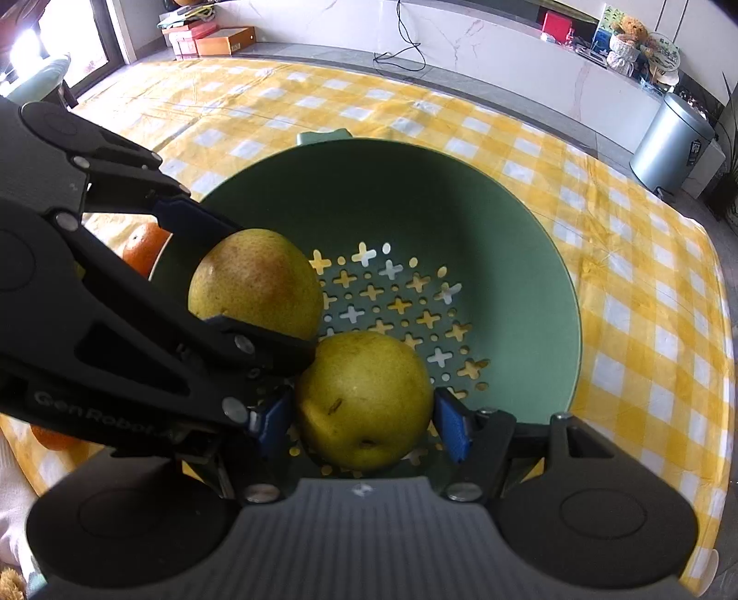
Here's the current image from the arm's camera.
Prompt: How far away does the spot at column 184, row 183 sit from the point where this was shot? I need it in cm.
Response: Approx. 28.4 cm

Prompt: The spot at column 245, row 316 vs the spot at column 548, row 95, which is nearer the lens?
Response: The spot at column 245, row 316

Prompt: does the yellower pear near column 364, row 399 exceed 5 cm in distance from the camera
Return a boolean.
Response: True

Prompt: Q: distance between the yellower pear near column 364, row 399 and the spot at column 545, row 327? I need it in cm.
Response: Approx. 9.4 cm

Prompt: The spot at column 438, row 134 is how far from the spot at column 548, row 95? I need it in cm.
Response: Approx. 129.3 cm

